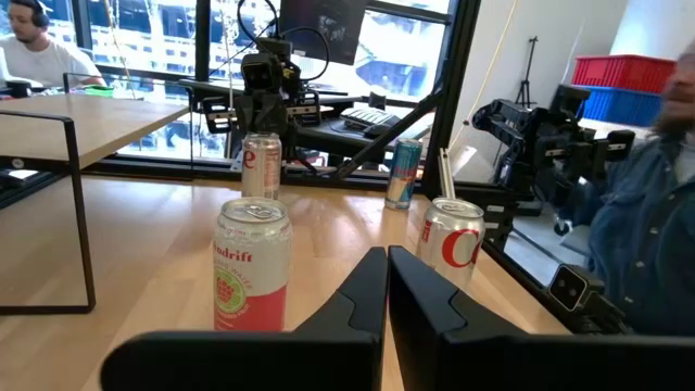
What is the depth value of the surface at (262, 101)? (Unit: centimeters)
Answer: 54.5 cm
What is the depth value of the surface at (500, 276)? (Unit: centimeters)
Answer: 49.9 cm
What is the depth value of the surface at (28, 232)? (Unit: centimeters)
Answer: 43.3 cm
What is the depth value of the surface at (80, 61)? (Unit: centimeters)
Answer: 239.0 cm
